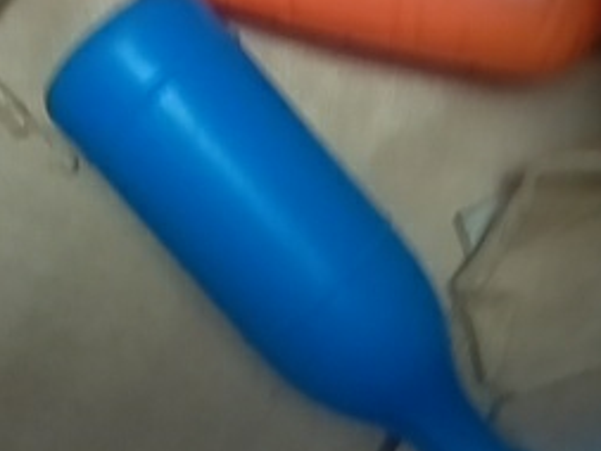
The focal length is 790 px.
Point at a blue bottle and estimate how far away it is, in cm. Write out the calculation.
Pixel: (169, 110)
Opposite edges: (245, 334), (382, 216)
Span in pixels = sqrt((382 - 245)^2 + (334 - 216)^2) = 181 px
Physical span ≈ 3.0 cm
Distance from the camera = focal length * physical span / span in pixels = 790 * 3.0 / 181 = 13.1 cm
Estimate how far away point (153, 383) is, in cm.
15.2
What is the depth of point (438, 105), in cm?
14.6
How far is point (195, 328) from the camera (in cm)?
15.1
